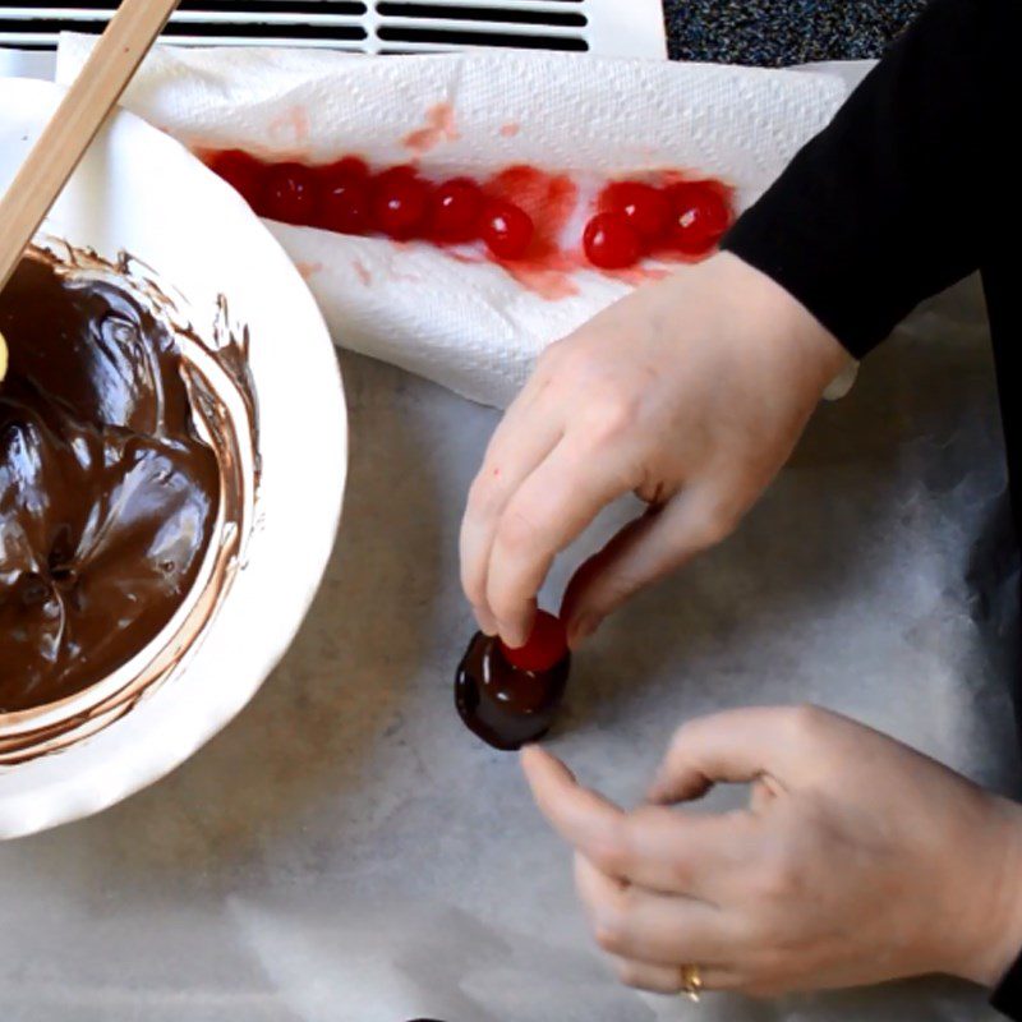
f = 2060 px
estimated width of the chocolate-coated cherry at x=514, y=685 = 3.4 centimetres
longest extent of the red maraschino cherry at x=639, y=208 = 2.5 centimetres
the white paper towel length = 25.3 centimetres
